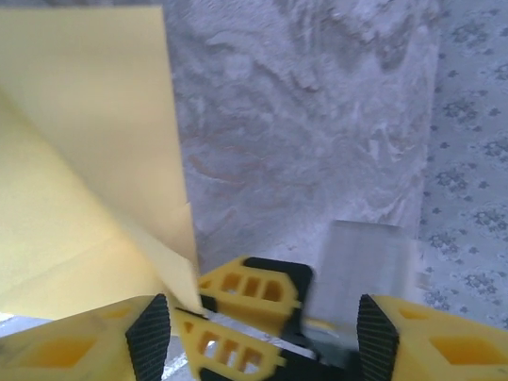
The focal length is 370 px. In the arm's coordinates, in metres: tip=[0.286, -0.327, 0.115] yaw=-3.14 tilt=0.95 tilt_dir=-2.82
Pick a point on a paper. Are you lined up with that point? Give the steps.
Paper: at (70, 203)
Spot straight below the gripper: (72, 234)
Gap right in the picture ≈ 0.000 m
Gap up in the picture ≈ 0.014 m
Picture right, in the arm's axes = (cos(yaw), sin(yaw)) = (cos(-3.14), sin(-3.14)) = (-1.000, -0.002)
Picture up, in the arm's axes = (-sin(yaw), cos(yaw)) = (0.002, -1.000)
Move = gap right · picture right + gap up · picture up = 0.000 · (-1.000, -0.002) + 0.014 · (0.002, -1.000) = (0.000, -0.014) m
New position = tip + move = (0.286, -0.327) + (0.000, -0.014) = (0.286, -0.341) m
Length of the move = √(0.000² + (-0.014)²) = 0.014 m
Lined up (within 0.02 m)? 0.014 < 0.02, so yes
